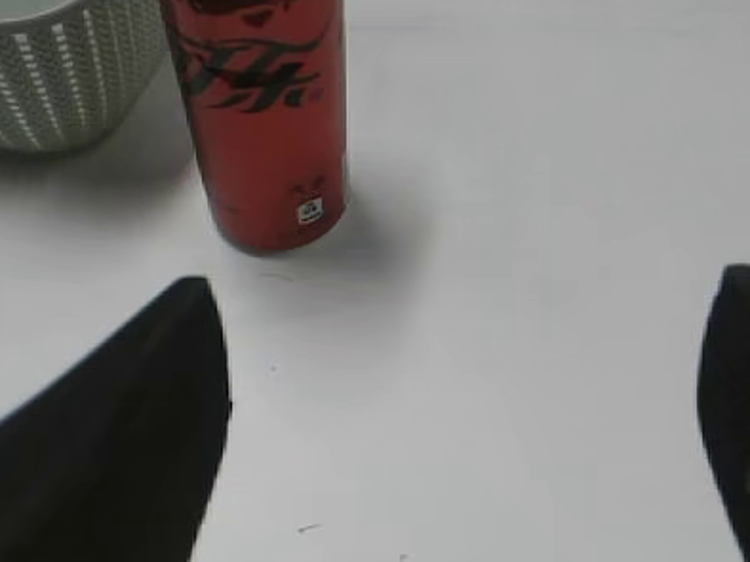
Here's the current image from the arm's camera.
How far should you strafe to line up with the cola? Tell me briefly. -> Estimate: 60mm left.
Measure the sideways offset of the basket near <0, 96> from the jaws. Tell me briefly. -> Should be 162mm left.
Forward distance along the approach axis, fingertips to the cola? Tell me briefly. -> Something like 165mm.
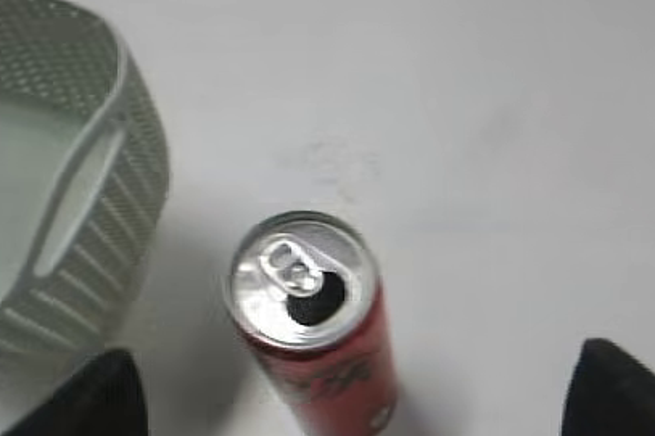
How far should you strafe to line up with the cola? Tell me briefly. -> Estimate: 11mm left.
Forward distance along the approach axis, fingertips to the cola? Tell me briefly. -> Something like 130mm.
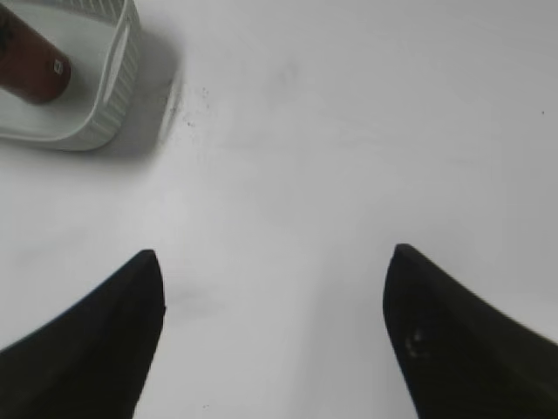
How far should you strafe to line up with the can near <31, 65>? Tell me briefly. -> Estimate: 186mm left.
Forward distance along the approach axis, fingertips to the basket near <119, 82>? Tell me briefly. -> Something like 246mm.
